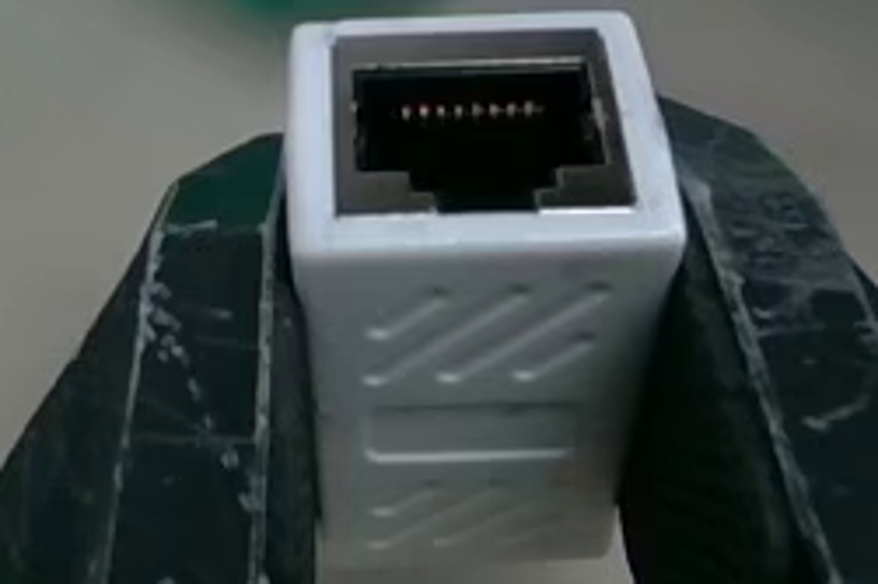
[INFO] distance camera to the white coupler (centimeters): 7.4
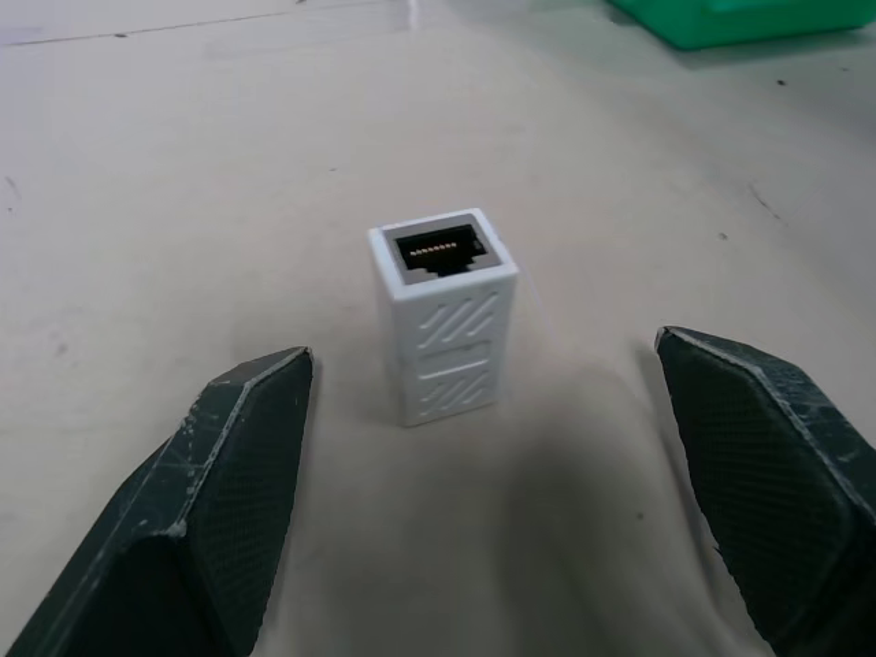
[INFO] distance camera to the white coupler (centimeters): 8.7
